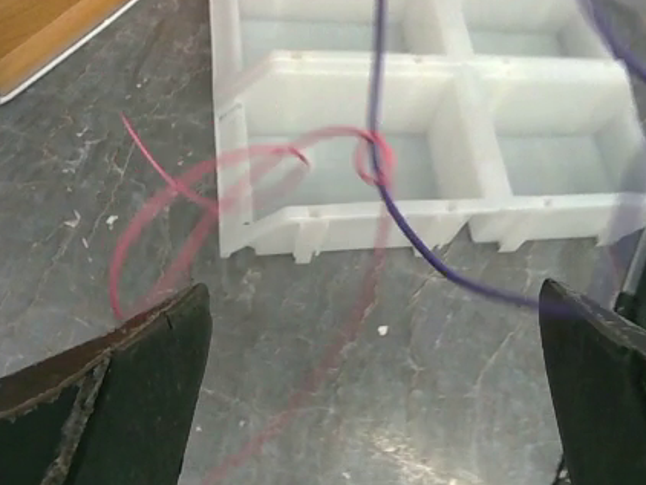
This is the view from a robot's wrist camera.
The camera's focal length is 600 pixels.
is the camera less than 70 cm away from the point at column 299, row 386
yes
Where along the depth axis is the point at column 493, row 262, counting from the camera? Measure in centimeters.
45.6 cm
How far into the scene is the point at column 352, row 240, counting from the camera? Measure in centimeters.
41.8 cm
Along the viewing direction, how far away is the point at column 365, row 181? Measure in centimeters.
46.7 cm
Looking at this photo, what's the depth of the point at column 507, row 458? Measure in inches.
15.6 in
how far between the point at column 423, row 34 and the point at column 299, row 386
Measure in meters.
0.294 m
